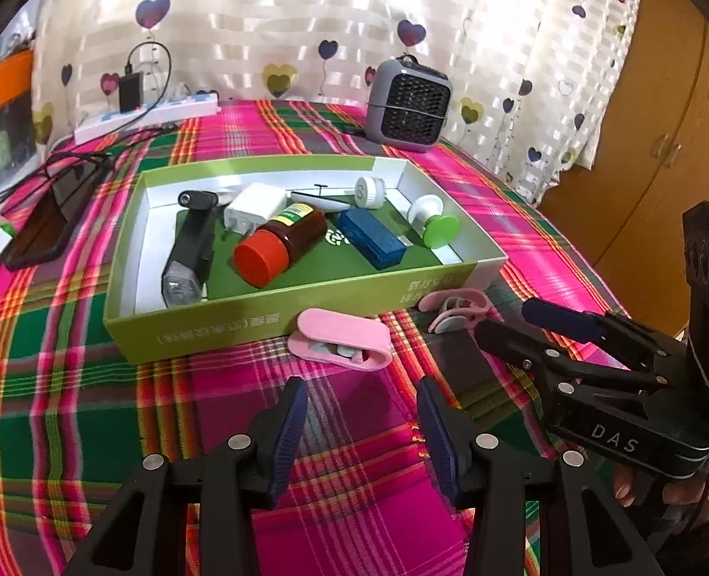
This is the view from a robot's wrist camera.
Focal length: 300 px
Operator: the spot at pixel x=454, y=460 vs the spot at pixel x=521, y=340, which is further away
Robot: the spot at pixel x=521, y=340
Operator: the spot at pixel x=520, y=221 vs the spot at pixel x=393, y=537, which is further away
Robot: the spot at pixel x=520, y=221
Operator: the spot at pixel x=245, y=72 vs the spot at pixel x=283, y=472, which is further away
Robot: the spot at pixel x=245, y=72
